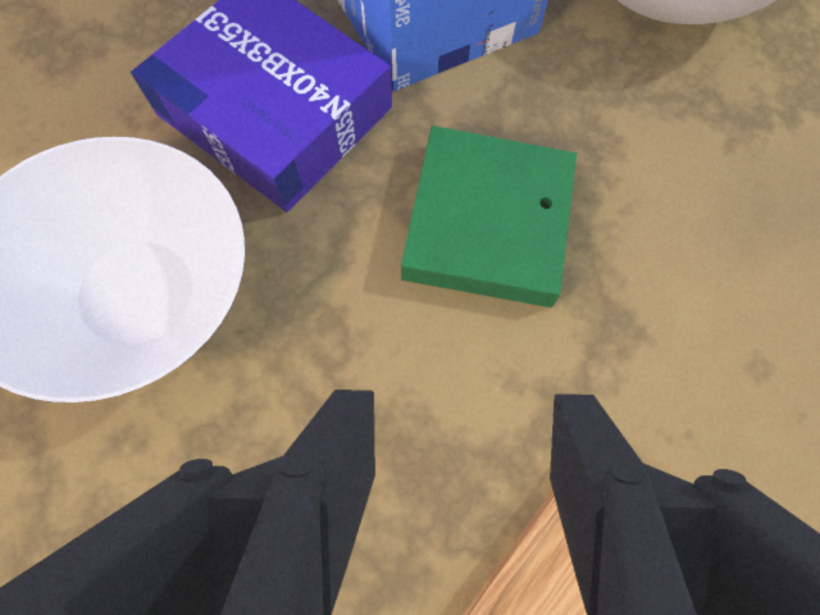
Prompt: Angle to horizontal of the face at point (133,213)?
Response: Around 46°

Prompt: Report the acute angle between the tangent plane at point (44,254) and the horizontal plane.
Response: Around 47°

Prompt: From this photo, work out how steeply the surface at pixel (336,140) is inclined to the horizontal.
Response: Around 90°

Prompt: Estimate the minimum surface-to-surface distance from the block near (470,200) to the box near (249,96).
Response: Around 0.033m

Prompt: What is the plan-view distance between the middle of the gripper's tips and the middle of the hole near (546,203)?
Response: Around 0.151m

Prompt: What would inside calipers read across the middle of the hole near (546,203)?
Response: Around 0.007m

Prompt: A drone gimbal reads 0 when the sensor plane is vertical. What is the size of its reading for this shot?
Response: Around 71°

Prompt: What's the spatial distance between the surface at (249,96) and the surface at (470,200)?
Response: Around 0.124m

